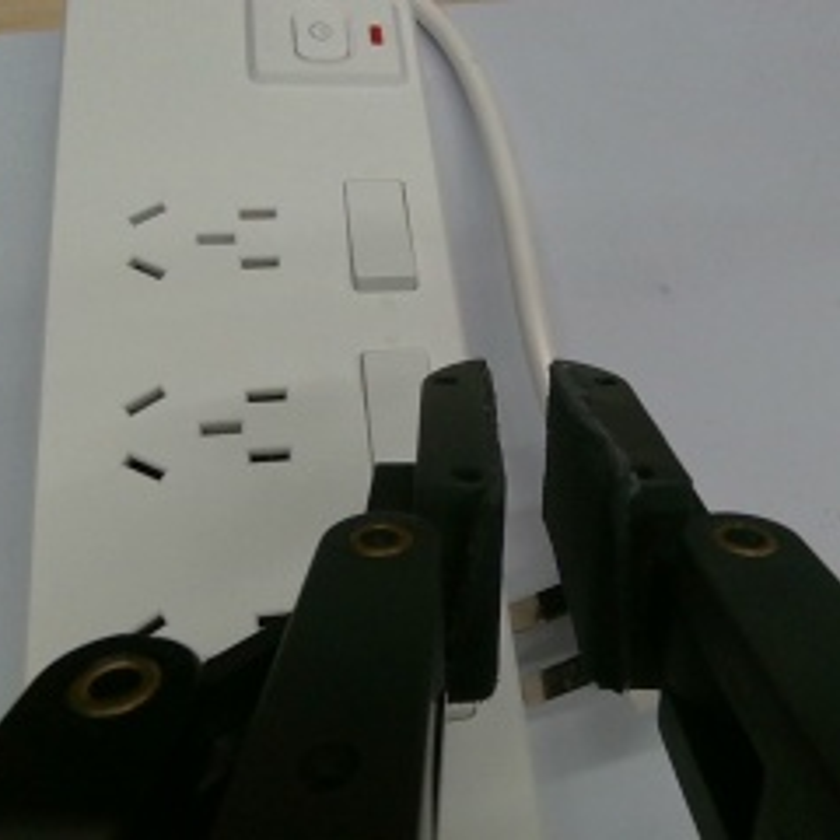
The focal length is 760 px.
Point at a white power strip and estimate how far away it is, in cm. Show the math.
Location: (257, 316)
Edge pixels: (45, 327), (461, 349)
Span in the image = sqrt((461 - 45)^2 + (349 - 327)^2) = 417 px
Actual span: about 8.5 cm
Distance from the camera = focal length * actual span / span in the image = 760 * 8.5 / 417 = 15.5 cm
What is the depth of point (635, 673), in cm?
8.5
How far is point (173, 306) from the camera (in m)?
0.16
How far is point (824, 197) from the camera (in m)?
0.23
